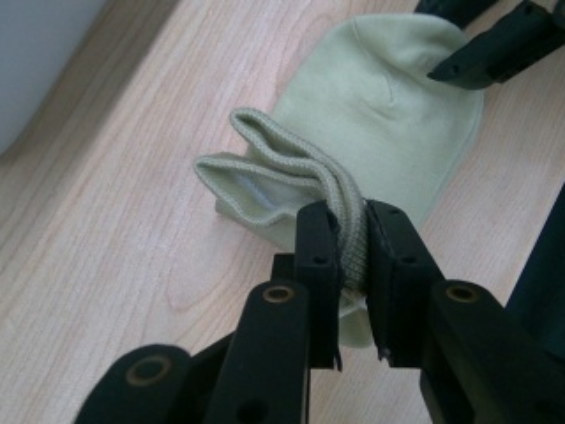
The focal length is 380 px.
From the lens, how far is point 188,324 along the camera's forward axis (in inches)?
6.34

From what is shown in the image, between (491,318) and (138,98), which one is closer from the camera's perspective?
(491,318)

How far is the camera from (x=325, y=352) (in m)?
0.078

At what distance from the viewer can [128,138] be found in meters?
0.164

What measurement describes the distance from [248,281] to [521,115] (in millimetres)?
145

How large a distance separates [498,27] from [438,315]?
0.364 ft

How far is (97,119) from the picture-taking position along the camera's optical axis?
164 millimetres

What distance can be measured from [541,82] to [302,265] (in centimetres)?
16.6

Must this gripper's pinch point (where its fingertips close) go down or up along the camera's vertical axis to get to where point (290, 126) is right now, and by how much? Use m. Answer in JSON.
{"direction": "up", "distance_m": 0.044}

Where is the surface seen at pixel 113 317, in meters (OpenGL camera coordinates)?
(-0.068, -0.043, -0.160)

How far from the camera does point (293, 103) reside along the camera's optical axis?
16.4 cm

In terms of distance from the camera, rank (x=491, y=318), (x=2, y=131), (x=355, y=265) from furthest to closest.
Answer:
(x=2, y=131) → (x=355, y=265) → (x=491, y=318)

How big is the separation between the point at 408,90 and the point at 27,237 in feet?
0.553

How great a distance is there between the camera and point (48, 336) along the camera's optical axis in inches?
6.28

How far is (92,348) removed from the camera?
16.0 centimetres

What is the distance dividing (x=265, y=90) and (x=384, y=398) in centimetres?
14.2

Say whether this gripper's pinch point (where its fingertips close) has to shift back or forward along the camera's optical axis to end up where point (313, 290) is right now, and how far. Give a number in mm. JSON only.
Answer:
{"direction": "back", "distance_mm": 37}

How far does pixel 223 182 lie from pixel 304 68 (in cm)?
8.2

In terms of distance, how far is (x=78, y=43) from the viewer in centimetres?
16.2

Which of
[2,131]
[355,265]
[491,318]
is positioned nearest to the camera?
[491,318]

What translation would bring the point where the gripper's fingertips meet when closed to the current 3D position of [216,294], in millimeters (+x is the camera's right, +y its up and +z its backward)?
(-45, -27, -49)

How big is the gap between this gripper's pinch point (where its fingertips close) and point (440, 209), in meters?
0.076

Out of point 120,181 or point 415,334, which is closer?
point 415,334

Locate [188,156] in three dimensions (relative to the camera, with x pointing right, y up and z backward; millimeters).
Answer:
(-39, 23, -164)

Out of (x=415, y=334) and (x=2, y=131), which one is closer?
(x=415, y=334)

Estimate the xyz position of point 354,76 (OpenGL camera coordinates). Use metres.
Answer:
(0.031, 0.058, -0.162)

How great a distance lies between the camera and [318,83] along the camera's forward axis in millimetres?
164
